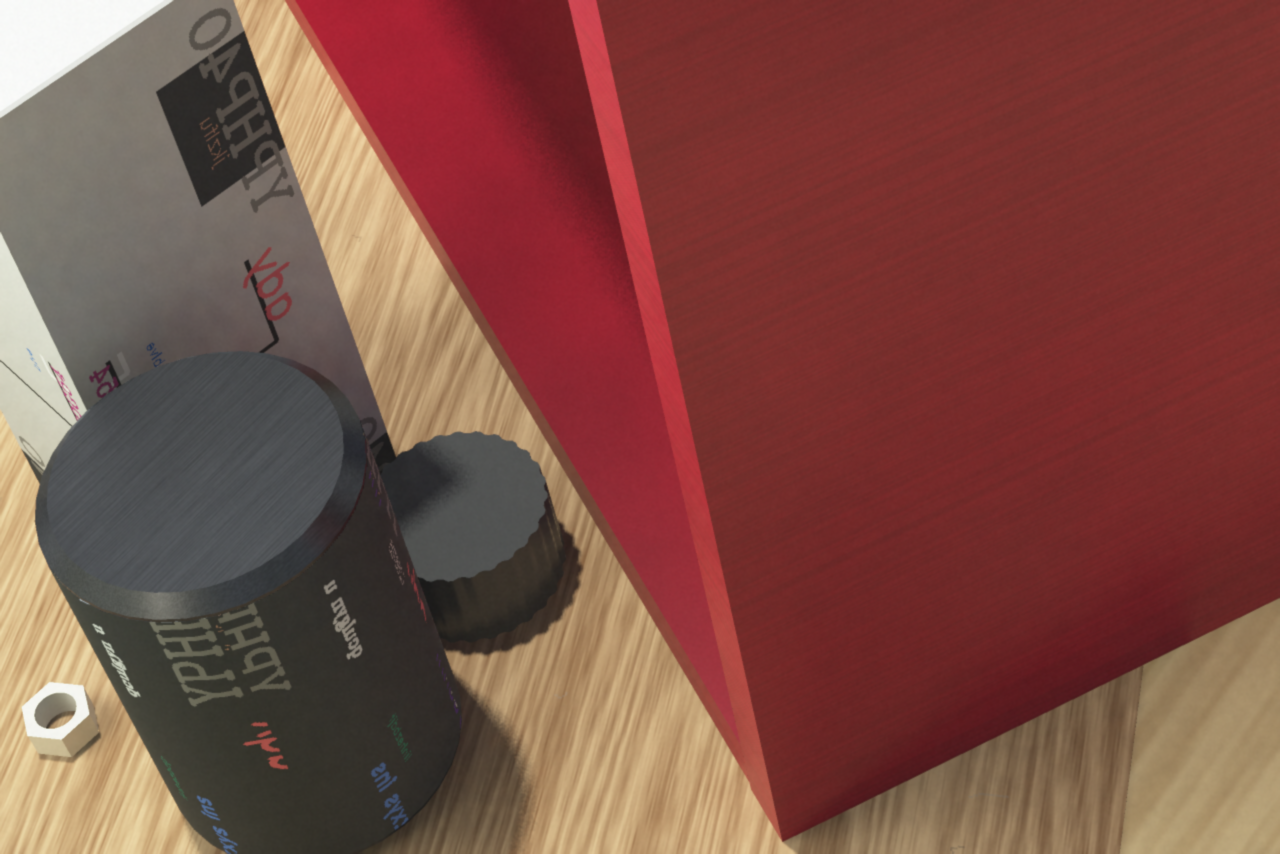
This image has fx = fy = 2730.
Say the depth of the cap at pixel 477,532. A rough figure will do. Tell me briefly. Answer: I'd say 676 millimetres.
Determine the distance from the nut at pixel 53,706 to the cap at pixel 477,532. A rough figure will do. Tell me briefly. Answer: It comes to 118 millimetres.
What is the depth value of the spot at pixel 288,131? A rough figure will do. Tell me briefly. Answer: Roughly 818 millimetres.
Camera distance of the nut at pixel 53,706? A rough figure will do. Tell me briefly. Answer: 690 millimetres.
